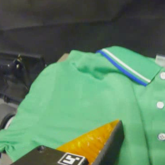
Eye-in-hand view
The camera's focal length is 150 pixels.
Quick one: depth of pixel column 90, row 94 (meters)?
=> Depth: 0.193 meters.
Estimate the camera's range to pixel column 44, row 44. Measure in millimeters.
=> That's 736 millimeters.
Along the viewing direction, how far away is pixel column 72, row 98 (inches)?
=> The camera is 7.8 inches from pixel column 72, row 98.
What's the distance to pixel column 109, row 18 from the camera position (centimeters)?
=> 53.6 centimeters from the camera.
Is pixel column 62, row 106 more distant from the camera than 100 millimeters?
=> yes
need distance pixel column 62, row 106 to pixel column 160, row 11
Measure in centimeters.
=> Just about 52.5 centimeters.
